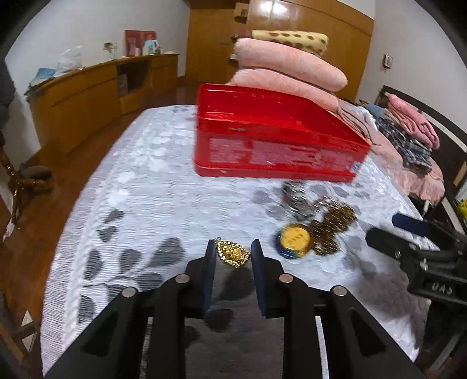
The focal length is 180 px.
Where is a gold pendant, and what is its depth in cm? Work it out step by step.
Location: (231, 252)
Opposite edges: (224, 261), (235, 242)
Apparent size = sqrt((235 - 224)^2 + (261 - 242)^2) = 22 px
Physical size ≈ 1.7 cm
Depth = focal length * physical size / apparent size = 180 * 1.7 / 22 = 13.9 cm
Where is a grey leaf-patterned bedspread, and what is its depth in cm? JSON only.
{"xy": [145, 215], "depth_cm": 15.0}
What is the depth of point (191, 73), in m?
3.14
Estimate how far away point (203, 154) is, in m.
0.18
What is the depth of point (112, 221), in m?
0.14
